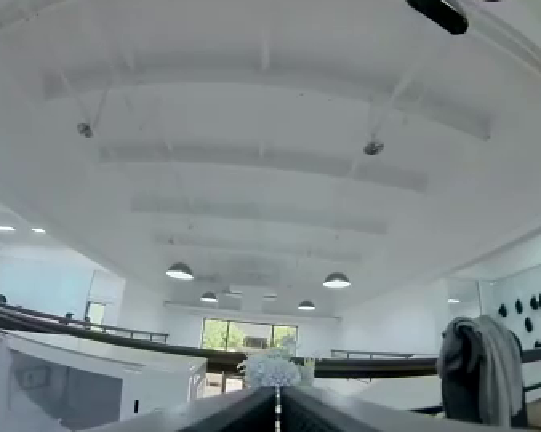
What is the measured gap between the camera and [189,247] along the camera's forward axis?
211.88 inches

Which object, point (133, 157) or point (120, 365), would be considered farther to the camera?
point (133, 157)

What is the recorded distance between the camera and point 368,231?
446.9 centimetres

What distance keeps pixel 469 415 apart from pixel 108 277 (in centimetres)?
626.2

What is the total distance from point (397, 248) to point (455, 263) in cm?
146.4

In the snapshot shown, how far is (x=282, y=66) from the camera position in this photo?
2.389m

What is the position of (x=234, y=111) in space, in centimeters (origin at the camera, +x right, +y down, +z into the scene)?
(-43.7, -130.4, 292.8)

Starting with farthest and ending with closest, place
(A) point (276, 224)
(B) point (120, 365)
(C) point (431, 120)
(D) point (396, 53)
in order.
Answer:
(A) point (276, 224), (C) point (431, 120), (D) point (396, 53), (B) point (120, 365)

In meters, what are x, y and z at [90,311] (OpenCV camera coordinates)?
(-4.136, 1.996, 4.411)

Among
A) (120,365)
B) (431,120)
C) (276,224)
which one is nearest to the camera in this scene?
(120,365)

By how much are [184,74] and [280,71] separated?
3.342ft

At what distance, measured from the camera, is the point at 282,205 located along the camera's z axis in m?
4.279

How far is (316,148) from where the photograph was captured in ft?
10.808

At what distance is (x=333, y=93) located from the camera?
2470 millimetres

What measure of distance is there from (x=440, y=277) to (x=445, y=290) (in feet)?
0.776

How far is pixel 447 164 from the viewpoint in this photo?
304.1cm

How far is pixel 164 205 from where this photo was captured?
14.779 feet

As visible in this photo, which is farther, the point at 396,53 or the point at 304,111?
the point at 304,111

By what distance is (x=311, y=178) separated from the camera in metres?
3.718

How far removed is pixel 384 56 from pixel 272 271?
4974 millimetres

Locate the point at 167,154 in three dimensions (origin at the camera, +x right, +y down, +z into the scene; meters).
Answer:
(-1.552, -0.972, 3.533)

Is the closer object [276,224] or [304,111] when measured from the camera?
[304,111]

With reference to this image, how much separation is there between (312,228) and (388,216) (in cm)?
142.6
